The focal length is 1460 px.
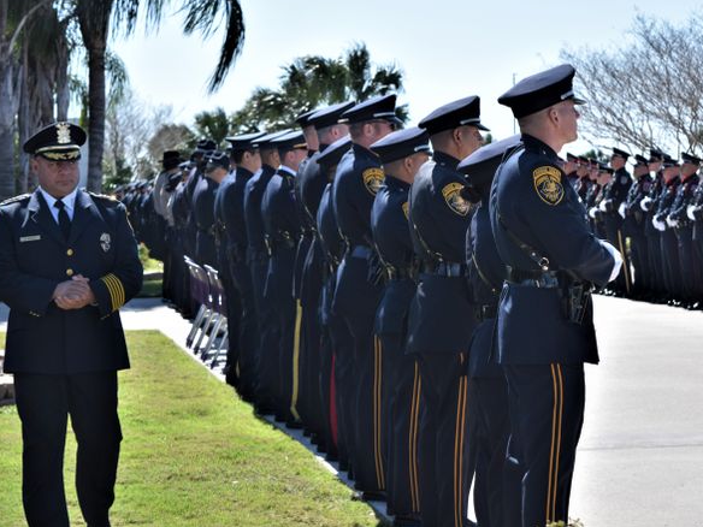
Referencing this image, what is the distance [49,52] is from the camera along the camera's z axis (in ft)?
94.5

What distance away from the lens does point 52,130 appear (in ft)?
21.4

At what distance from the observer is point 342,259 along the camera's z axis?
315 inches

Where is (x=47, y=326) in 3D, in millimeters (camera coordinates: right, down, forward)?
(-1345, 280, 6453)

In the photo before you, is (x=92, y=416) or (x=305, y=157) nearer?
(x=92, y=416)

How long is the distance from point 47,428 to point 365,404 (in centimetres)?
183

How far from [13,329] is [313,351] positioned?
10.6ft

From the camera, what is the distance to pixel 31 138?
6.47 metres

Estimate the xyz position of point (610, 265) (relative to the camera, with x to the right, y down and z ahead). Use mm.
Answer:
(900, 6, 5071)

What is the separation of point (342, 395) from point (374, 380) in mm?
716

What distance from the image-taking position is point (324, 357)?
8.85 metres

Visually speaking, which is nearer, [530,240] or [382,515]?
[530,240]

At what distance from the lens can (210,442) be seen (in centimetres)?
943

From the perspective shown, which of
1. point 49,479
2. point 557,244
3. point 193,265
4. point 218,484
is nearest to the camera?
point 557,244

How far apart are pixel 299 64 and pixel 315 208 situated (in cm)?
3067

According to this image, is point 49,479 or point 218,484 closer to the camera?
point 49,479

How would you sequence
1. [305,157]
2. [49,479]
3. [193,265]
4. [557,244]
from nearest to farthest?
1. [557,244]
2. [49,479]
3. [305,157]
4. [193,265]

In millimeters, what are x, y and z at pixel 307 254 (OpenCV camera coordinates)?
(-278, -57, 9241)

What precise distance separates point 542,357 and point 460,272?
128 cm

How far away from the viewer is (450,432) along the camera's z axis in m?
6.52

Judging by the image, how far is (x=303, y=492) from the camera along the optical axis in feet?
25.6

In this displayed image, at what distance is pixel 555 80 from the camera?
17.1ft

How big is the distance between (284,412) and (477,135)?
14.4 ft
